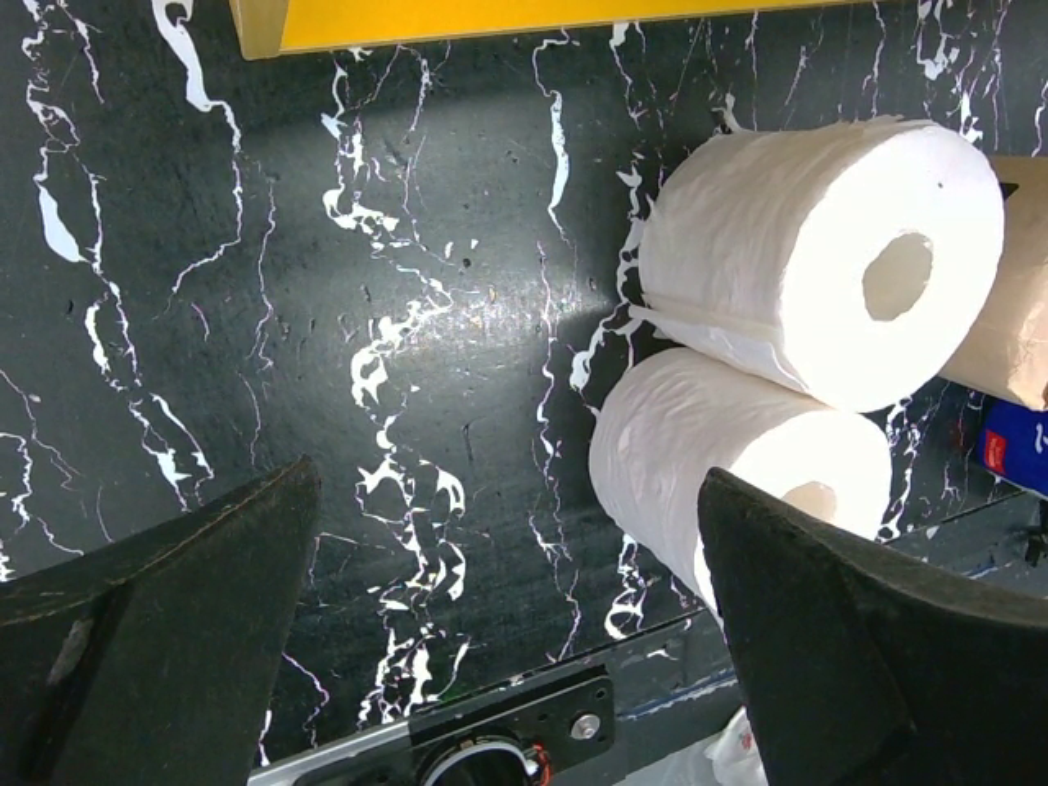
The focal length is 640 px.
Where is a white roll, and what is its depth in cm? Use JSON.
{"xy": [824, 257], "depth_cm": 22.8}
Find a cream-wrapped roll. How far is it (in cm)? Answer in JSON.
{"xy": [682, 416], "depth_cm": 28.8}
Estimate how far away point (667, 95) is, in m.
0.293
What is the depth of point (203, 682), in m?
0.097
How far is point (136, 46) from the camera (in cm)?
21.8
